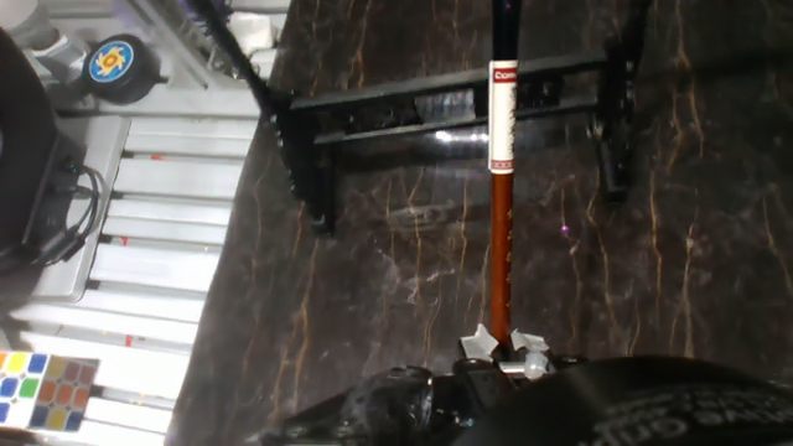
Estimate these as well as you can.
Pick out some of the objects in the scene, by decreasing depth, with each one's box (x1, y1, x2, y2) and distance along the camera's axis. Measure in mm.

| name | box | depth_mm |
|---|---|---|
| black cable | [33, 166, 100, 266] | 522 |
| black metal stand | [273, 0, 652, 235] | 447 |
| rubik's cube | [0, 352, 98, 431] | 426 |

